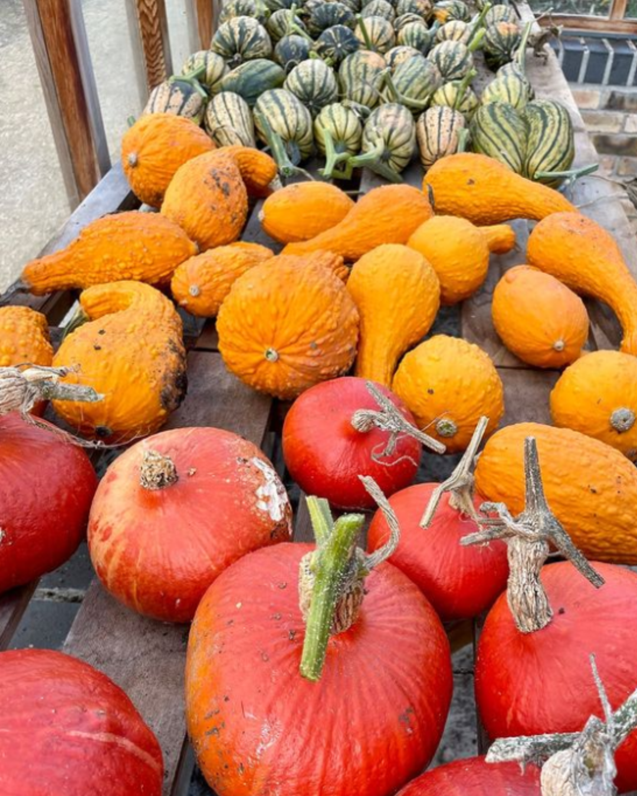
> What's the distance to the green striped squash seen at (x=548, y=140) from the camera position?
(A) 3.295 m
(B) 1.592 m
B
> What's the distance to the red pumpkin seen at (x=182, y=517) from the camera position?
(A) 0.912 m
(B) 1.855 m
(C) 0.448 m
A
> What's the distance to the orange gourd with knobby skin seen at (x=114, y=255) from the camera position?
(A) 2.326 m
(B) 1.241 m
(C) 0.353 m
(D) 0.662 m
B
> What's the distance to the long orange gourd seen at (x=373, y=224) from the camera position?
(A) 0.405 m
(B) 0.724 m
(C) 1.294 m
C
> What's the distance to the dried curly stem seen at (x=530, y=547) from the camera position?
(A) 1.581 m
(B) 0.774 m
B
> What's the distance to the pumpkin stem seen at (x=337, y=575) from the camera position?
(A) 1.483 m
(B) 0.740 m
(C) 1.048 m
B
